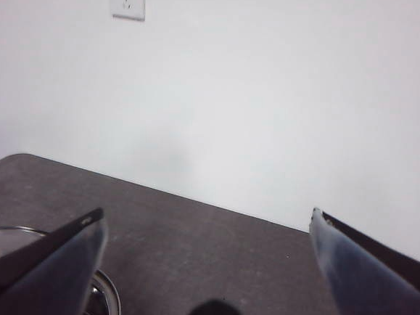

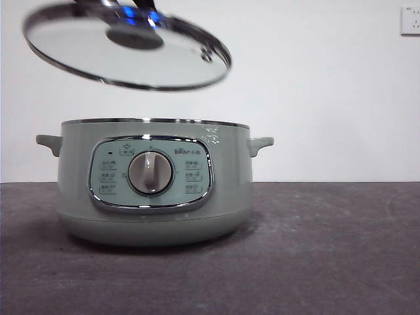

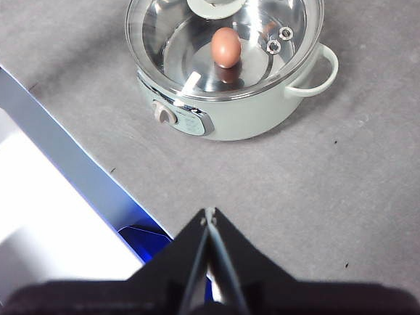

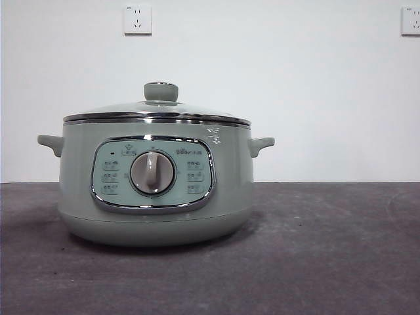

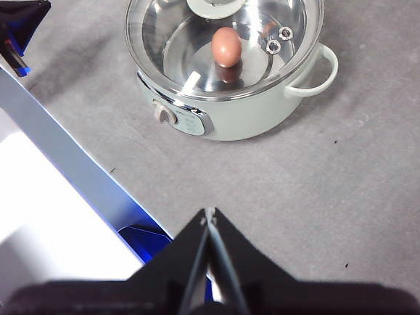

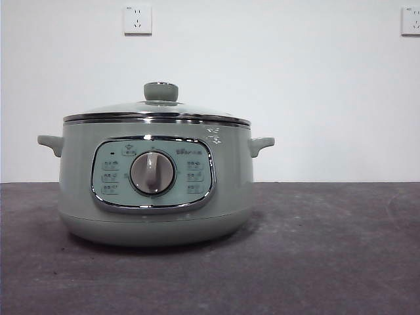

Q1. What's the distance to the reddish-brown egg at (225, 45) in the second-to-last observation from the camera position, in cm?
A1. 43.5

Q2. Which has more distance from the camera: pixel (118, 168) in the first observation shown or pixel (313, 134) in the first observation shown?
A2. pixel (118, 168) in the first observation shown

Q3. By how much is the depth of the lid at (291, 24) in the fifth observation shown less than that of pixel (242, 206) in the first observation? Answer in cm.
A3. 47.1

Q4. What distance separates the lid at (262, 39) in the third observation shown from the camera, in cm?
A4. 48.9

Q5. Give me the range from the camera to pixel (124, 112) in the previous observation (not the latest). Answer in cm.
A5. 52.6

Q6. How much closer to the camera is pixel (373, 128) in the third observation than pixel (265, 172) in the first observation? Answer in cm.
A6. 36.7

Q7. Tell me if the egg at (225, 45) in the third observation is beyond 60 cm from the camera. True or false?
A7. False.

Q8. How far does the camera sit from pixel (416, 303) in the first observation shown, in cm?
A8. 7.5

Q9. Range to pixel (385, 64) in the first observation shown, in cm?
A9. 64.7

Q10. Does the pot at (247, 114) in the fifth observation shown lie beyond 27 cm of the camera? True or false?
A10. True.

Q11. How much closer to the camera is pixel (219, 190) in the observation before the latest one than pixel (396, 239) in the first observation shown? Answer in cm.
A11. 34.0

